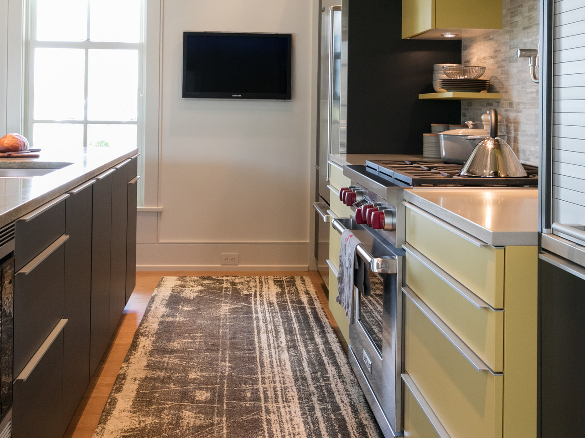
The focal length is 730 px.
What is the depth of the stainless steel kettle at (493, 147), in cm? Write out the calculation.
Endpoints: (493, 108), (493, 177)
Physical size ≈ 22.3 cm
Apparent size = 177 - 108 = 69 px
Depth = focal length · physical size / apparent size = 730 · 22.3 / 69 = 235.9 cm
